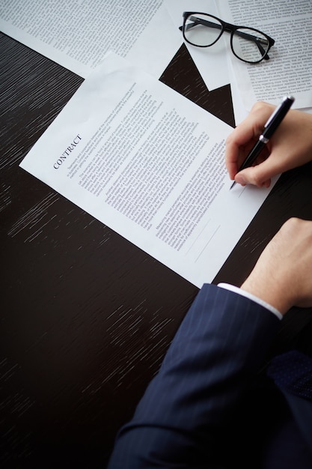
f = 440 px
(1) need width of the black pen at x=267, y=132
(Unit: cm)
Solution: Somewhere near 1.2 centimetres.
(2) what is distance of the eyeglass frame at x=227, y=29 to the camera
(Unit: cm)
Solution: Roughly 61.1 centimetres.
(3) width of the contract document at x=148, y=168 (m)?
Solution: I'd say 0.202 metres.
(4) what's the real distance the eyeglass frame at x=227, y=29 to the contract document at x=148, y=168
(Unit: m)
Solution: 0.224 metres
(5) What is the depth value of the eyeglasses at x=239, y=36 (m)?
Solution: Close to 0.614 metres.
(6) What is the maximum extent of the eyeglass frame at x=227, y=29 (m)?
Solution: Probably 0.126 metres.
